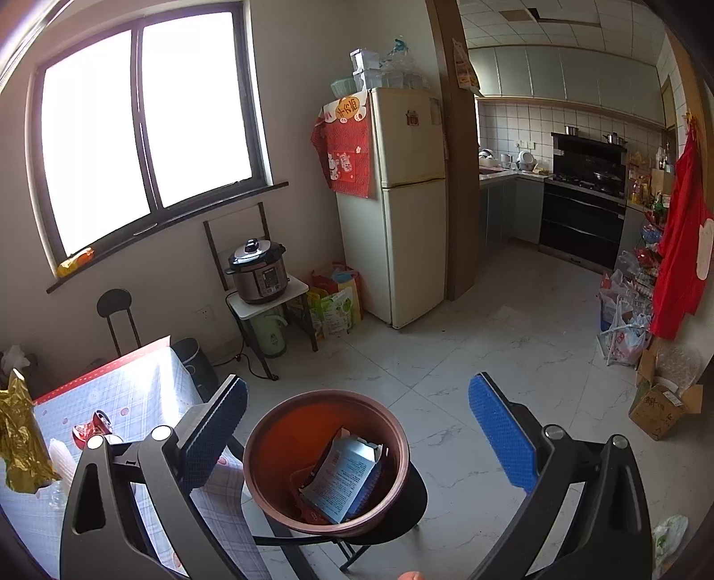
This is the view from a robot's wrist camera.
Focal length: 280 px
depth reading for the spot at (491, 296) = 1.87m
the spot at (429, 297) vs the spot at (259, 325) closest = the spot at (259, 325)
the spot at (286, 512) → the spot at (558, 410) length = 1.28m
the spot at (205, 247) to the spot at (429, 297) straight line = 1.40m
